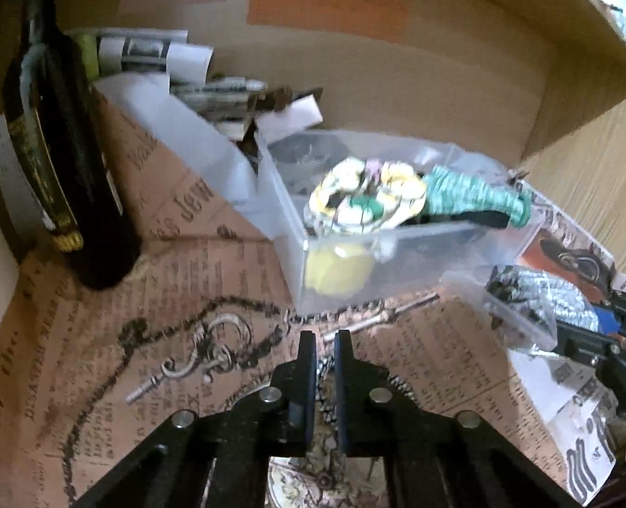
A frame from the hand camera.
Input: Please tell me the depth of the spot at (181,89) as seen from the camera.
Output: 8.2 in.
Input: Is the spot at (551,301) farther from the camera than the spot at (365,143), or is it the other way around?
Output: The spot at (365,143).
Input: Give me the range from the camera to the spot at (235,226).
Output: 9.0 in.
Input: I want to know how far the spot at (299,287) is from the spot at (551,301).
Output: 5.9 in.
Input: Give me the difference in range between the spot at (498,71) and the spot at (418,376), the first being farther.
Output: 6.2 in.
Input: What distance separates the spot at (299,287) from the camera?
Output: 6.8 in.
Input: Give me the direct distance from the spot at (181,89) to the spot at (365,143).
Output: 7.7 in.
